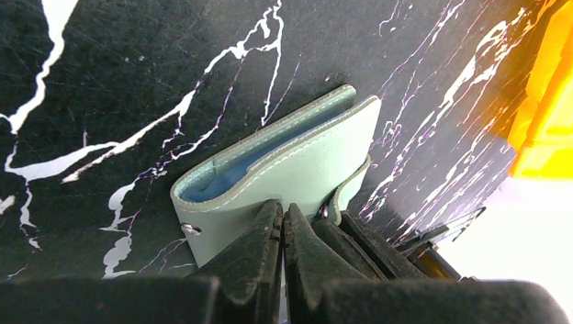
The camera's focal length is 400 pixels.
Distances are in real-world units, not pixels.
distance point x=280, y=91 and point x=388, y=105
7.3 cm
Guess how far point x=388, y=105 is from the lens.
17.6 cm
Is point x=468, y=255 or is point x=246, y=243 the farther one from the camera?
point x=468, y=255
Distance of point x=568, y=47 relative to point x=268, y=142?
17.2 cm
